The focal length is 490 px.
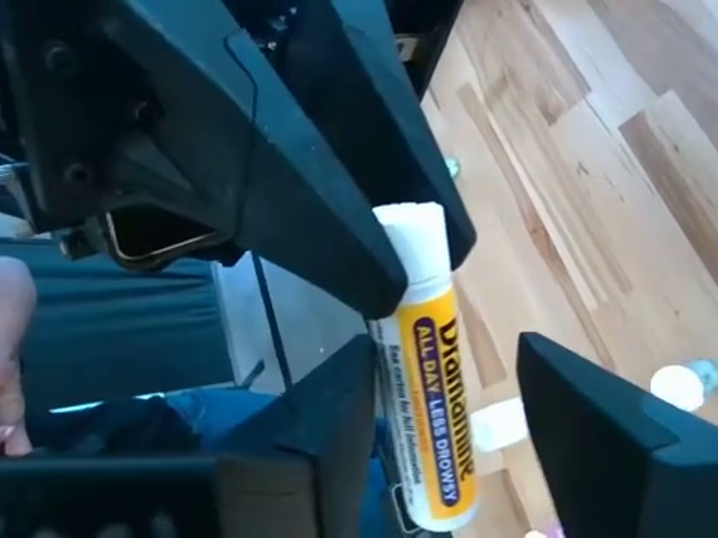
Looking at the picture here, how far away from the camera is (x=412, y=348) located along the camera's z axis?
9.5cm

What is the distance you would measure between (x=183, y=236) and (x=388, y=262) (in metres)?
0.080

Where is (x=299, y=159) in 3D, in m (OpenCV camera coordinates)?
(-0.010, -0.019, 0.085)

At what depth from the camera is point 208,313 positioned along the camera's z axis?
2495mm

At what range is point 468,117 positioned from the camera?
0.453 m

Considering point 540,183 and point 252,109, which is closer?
point 252,109

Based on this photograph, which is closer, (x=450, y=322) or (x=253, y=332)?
(x=450, y=322)

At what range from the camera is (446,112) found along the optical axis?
47.4cm

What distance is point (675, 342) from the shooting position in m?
0.313

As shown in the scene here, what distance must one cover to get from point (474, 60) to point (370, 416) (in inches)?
17.16

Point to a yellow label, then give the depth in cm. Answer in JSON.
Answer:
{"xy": [427, 411], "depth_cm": 9.8}

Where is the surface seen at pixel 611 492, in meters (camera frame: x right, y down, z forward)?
(0.035, 0.031, 0.064)

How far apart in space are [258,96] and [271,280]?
222.9cm

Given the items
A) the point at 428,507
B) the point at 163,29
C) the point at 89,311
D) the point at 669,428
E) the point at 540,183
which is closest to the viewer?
the point at 669,428

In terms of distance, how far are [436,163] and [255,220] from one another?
42 mm

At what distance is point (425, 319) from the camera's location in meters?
0.094

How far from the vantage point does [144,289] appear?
235.3 cm

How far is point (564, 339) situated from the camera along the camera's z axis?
1.231 feet
